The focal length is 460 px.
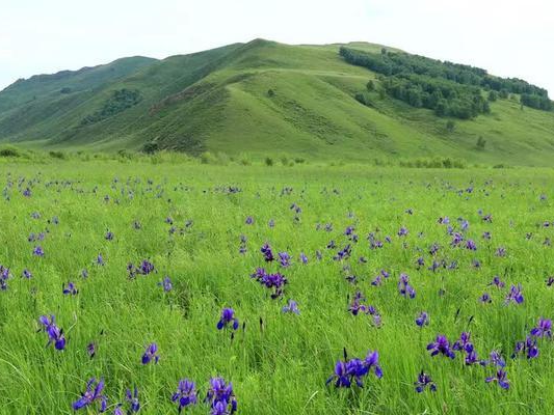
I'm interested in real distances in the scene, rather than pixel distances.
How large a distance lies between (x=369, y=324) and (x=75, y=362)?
2.01m

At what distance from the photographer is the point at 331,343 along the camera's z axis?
3.20 m

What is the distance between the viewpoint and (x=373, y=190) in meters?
17.8

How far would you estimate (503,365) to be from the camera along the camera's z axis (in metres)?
2.53

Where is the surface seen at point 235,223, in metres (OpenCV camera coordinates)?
(-0.79, 0.31, 8.99)

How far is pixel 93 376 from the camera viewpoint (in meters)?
2.95

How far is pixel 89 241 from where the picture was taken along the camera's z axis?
22.6 ft

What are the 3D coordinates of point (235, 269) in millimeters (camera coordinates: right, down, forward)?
(-475, 714, 5392)

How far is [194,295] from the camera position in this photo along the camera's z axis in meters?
4.49

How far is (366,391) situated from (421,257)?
332 cm

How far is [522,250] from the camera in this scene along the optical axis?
253 inches

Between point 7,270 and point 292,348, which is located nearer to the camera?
point 292,348

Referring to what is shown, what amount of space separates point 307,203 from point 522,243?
21.3 feet

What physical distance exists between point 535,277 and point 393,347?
122 inches

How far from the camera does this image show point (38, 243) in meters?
6.72

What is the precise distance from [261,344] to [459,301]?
2.10 m

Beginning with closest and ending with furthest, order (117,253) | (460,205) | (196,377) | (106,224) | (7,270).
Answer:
1. (196,377)
2. (7,270)
3. (117,253)
4. (106,224)
5. (460,205)

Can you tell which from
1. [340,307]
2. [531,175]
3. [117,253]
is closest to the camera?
[340,307]

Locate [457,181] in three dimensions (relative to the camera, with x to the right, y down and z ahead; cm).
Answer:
(949, -139, 2381)

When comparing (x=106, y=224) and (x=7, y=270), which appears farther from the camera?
(x=106, y=224)

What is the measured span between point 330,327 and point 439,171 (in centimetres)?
3463

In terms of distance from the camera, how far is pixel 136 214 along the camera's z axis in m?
10.0

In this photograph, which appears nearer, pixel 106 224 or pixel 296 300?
pixel 296 300
